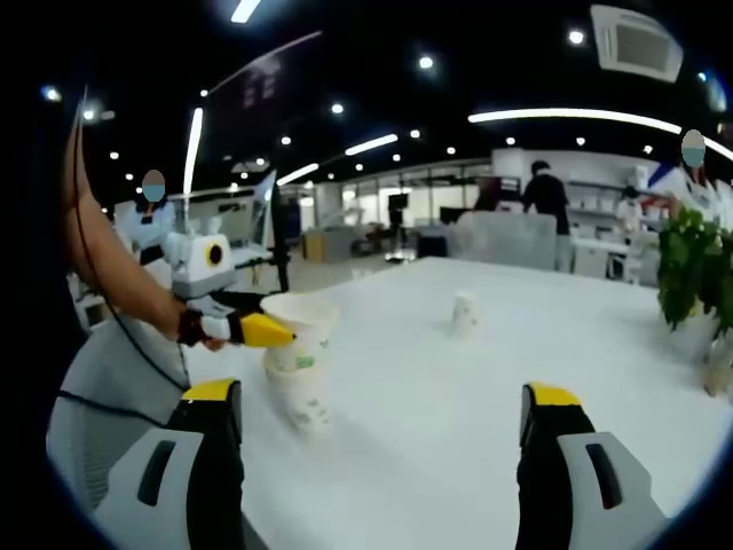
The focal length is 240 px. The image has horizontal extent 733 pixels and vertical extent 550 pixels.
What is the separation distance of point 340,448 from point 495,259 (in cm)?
110.9

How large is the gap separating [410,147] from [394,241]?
2.438 metres

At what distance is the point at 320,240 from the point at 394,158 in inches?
108.13

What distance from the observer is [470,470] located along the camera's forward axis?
0.171m

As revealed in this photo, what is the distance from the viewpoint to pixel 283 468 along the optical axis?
0.594 ft

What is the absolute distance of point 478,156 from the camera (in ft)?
15.941

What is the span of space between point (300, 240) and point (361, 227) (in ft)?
5.281

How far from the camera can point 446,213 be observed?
5.210 meters

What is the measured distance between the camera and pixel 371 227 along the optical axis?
6014 mm

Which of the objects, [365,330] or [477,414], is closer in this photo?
[477,414]

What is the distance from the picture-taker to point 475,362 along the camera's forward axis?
357 millimetres

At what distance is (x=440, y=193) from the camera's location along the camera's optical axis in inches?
222.92

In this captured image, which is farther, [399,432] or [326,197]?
[326,197]

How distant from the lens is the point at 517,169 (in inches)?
160.78

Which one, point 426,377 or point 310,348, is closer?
point 310,348

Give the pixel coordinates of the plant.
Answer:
[693,269]

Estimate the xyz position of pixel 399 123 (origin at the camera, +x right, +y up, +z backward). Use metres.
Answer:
(0.387, 2.864, -3.788)

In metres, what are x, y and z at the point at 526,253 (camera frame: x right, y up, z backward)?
(0.695, 0.120, -0.986)
